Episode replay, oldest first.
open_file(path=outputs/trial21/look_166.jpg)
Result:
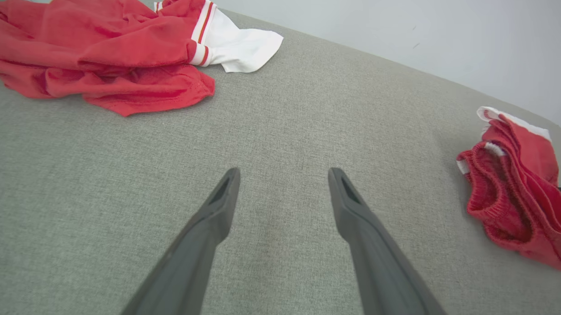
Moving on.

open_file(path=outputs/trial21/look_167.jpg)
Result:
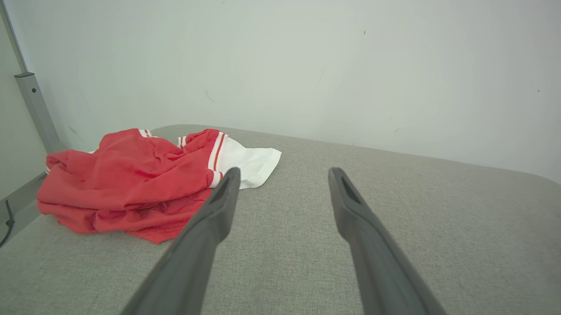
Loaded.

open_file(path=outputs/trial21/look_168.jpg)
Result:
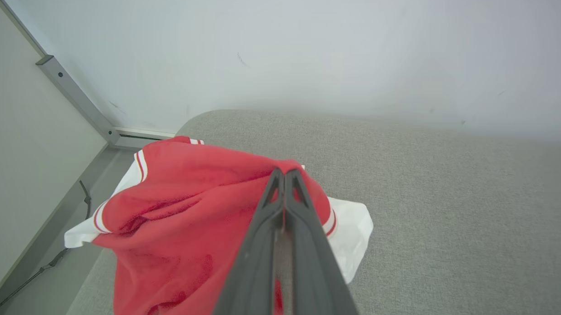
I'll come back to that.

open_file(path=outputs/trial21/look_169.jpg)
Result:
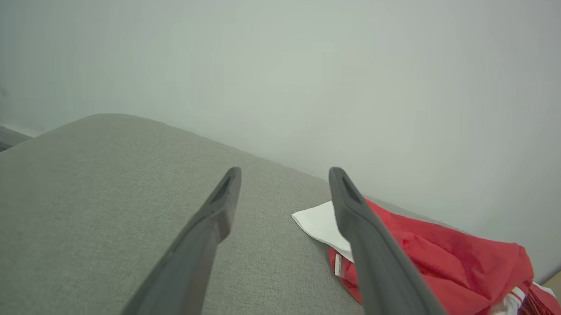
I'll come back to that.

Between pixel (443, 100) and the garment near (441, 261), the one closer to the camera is the garment near (441, 261).
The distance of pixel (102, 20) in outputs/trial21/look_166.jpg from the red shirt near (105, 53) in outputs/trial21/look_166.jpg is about 0.062 metres.
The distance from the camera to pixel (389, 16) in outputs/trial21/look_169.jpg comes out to 0.506 metres.
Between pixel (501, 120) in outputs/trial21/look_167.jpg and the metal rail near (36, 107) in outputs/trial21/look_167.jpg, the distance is 1.344 metres.
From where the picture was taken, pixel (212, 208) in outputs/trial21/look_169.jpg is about 0.082 metres away.
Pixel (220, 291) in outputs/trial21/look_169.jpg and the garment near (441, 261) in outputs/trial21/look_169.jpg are 0.262 metres apart.
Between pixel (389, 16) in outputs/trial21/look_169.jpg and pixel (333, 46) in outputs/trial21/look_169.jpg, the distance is 0.149 metres.
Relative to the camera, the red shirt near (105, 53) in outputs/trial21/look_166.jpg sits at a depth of 0.171 metres.
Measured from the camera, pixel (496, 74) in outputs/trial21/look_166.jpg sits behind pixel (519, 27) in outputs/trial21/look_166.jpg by 0.095 metres.
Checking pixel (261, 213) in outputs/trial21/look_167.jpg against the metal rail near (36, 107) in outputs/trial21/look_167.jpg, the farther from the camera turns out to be the metal rail near (36, 107) in outputs/trial21/look_167.jpg.
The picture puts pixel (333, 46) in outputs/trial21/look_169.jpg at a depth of 0.528 metres.
